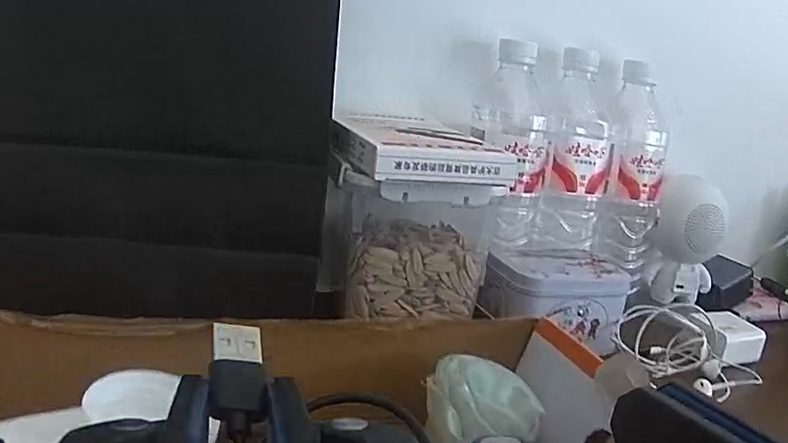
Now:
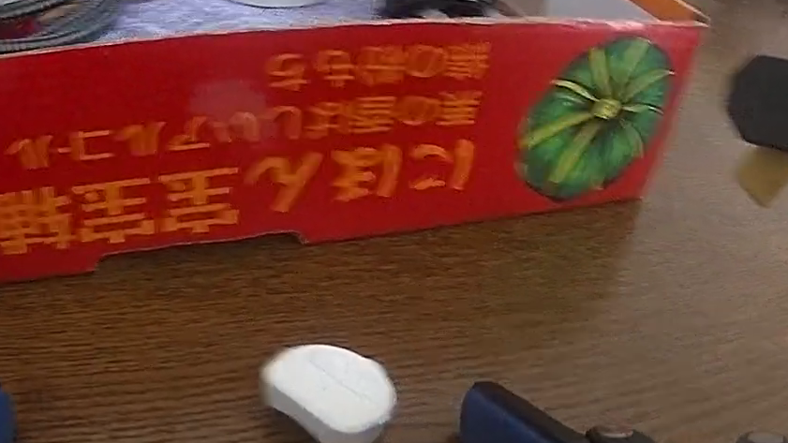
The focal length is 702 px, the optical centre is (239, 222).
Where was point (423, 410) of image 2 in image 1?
out of view
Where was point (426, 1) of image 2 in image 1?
out of view
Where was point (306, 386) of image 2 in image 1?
out of view
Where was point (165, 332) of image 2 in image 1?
out of view
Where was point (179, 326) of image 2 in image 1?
out of view
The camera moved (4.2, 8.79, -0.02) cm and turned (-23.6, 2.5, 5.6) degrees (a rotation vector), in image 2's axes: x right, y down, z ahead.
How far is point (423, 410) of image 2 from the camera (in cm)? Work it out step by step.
Match in image 1: out of view, so can't triangulate
Depth by eye ≈ 16.0 cm
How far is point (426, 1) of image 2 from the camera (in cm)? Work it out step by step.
Match in image 1: out of view, so can't triangulate
Depth by eye ≈ 20.2 cm
